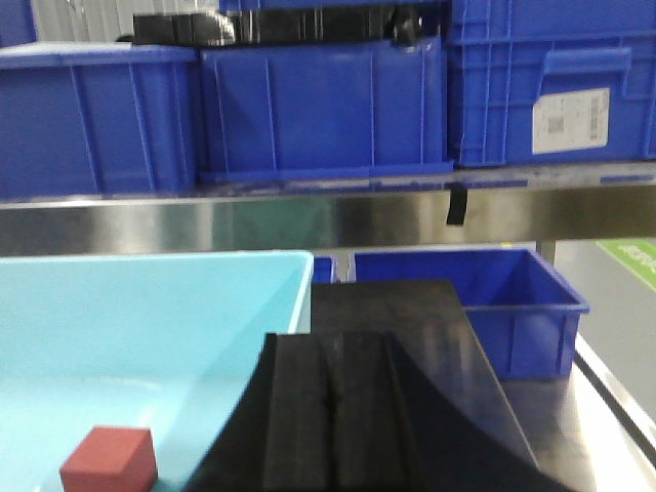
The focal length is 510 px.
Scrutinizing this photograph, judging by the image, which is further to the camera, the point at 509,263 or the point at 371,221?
the point at 509,263

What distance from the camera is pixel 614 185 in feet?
1.717

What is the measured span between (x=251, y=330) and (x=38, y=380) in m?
0.173

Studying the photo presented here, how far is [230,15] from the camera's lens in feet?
2.194

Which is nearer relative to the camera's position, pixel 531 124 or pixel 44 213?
pixel 44 213

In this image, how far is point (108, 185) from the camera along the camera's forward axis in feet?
1.977

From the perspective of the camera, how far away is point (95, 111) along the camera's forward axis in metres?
0.580

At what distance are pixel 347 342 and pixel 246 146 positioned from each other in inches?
24.19

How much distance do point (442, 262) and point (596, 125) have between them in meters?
0.516

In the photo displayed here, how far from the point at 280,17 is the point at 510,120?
1.089 feet

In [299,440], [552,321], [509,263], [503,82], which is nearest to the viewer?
[299,440]

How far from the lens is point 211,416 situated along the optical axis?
0.348 metres

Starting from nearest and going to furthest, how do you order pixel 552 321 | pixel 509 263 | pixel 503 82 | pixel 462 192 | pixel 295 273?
1. pixel 295 273
2. pixel 462 192
3. pixel 503 82
4. pixel 552 321
5. pixel 509 263

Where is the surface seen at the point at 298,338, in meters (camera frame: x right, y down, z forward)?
(-0.006, 0.024, 0.110)

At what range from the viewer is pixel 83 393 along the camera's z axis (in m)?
0.379

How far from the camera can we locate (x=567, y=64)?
2.106 feet

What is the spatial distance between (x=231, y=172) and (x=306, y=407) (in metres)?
0.632

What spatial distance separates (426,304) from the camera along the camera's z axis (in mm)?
507

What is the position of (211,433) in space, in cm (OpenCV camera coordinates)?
(-7.6, 13.3, 33.3)

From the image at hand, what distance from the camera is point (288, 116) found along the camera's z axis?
0.683m

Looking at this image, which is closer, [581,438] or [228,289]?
[228,289]

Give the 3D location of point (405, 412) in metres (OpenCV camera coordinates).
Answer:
(0.013, 0.030, 0.084)

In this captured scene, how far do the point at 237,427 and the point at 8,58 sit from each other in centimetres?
62.0
